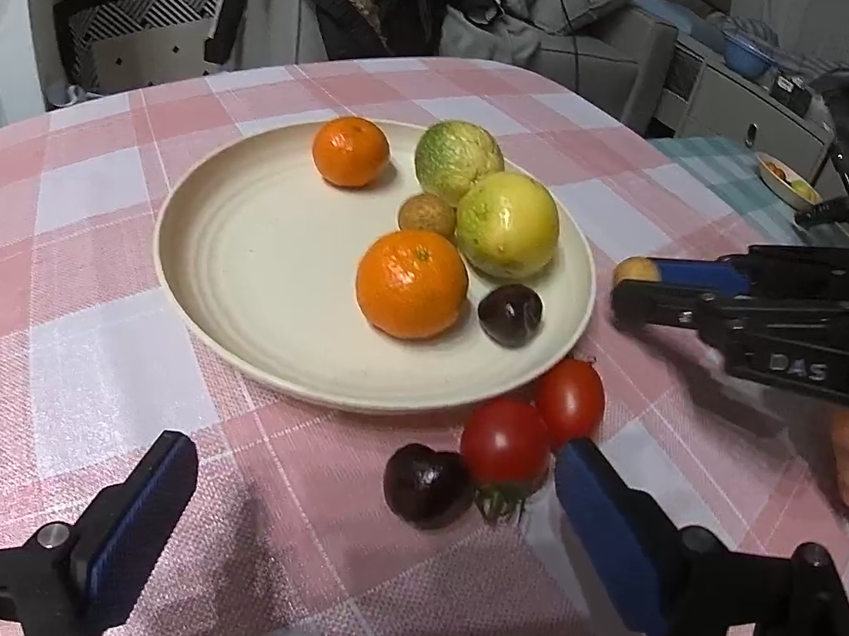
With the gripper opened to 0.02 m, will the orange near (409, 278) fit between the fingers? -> No.
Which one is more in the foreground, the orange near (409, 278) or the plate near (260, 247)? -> orange
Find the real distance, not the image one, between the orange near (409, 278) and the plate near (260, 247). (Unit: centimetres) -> 8.5
